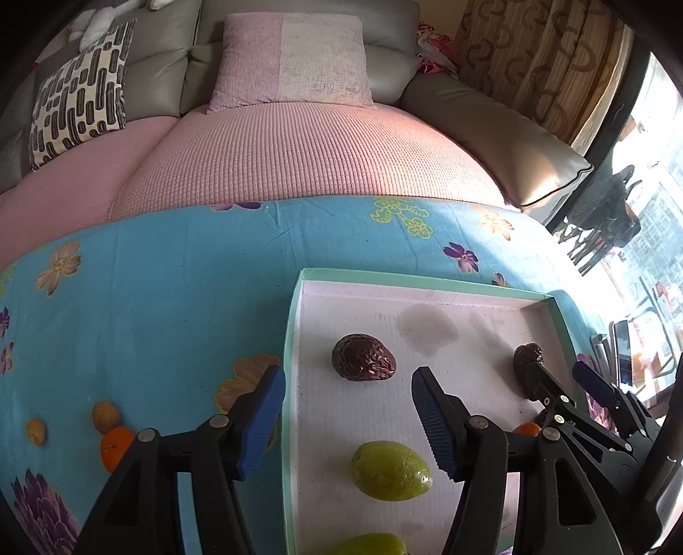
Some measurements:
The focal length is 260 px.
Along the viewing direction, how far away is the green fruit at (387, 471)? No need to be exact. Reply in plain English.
Close to 5 inches.
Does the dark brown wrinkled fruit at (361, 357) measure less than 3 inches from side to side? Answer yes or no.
yes
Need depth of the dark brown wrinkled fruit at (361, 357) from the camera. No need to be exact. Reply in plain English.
About 6 inches from the camera.
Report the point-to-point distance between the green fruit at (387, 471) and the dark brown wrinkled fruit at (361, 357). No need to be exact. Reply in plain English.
About 3 inches.
